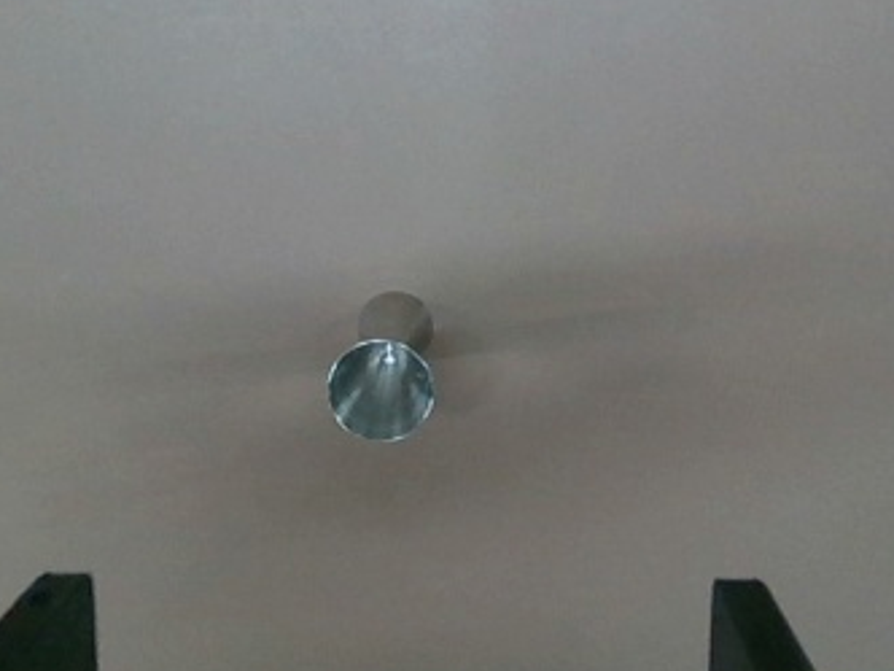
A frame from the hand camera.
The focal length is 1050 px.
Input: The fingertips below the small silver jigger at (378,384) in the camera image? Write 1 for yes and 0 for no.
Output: 1
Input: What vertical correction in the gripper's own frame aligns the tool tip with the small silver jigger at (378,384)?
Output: down by 4.8cm
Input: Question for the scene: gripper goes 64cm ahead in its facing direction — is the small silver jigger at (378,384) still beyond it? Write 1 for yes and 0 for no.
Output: 0
